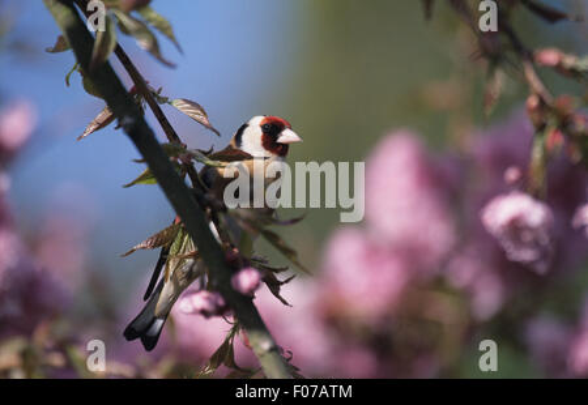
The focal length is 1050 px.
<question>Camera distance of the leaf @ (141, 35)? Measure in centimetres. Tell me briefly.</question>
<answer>Somewhere near 41.0 centimetres.</answer>
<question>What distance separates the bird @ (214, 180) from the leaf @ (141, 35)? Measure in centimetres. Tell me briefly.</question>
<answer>My estimate is 9.4 centimetres.</answer>
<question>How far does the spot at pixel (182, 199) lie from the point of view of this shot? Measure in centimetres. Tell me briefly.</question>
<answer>About 40.0 centimetres.</answer>
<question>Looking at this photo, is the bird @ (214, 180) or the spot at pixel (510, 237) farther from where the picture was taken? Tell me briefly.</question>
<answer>Farther: the spot at pixel (510, 237)</answer>
